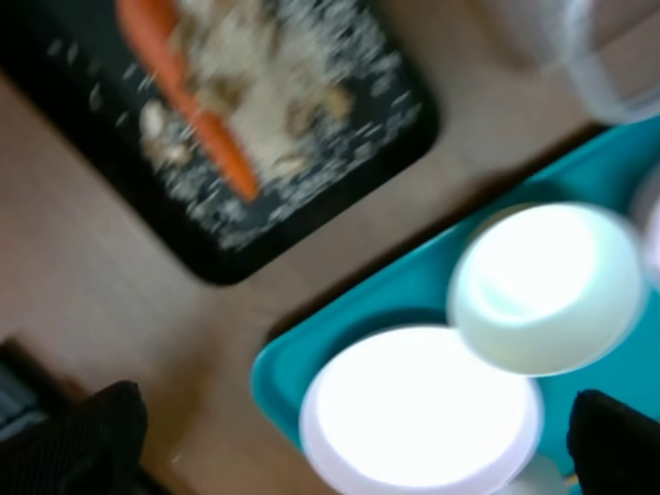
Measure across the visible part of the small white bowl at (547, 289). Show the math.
Physical size ≈ 12.0 cm
Opposite edges: (447, 307), (641, 273)
Size in the image = sqrt((641 - 447)^2 + (307 - 273)^2) = 197 px
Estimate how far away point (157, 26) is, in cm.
23.8
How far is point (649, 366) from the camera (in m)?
0.35
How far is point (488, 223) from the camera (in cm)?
29.8
